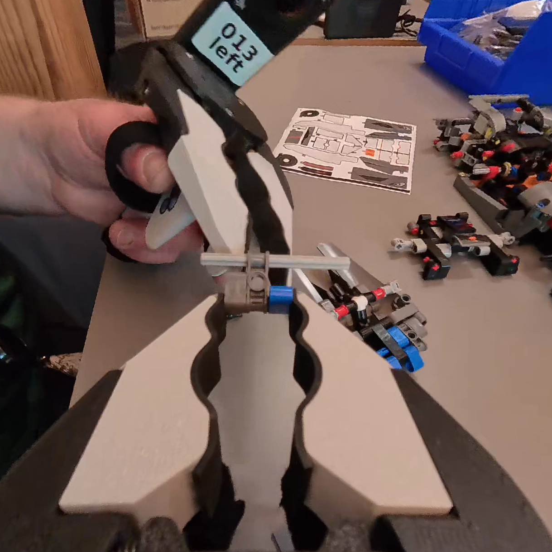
Question: depth from camera for the spot at (161, 47)
Answer: 8.4 inches

Question: depth from camera for the spot at (170, 471)
Answer: 2.4 inches

Question: depth from camera for the spot at (396, 170)
Answer: 16.3 inches

Question: depth from camera for the spot at (117, 500)
Answer: 2.2 inches

Question: depth from camera for the spot at (234, 508)
Answer: 6.5 inches

Question: depth from camera for the spot at (90, 376)
Answer: 8.4 inches

Question: distance camera the spot at (15, 525)
Answer: 2.0 inches

Question: Report the point-to-point distance between the spot at (90, 376) and the spot at (161, 47).
Answer: 7.5 inches

